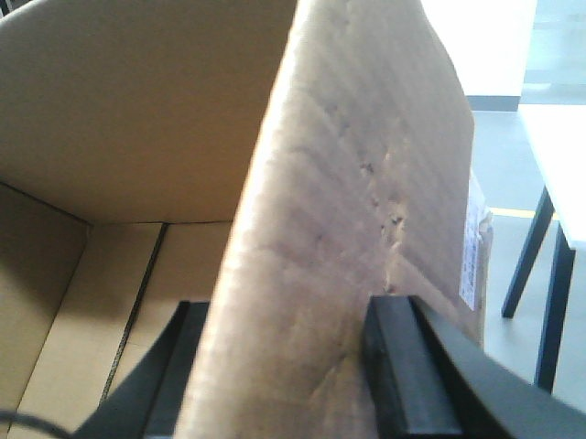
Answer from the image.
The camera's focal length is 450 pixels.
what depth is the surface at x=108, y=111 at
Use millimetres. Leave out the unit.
285
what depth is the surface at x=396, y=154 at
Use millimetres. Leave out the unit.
135
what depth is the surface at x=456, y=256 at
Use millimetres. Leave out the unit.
182
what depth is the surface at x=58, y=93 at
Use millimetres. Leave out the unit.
270
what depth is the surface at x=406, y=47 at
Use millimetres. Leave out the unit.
142
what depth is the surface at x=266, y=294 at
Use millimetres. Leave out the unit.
84
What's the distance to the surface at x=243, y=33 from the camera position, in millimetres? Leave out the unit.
198
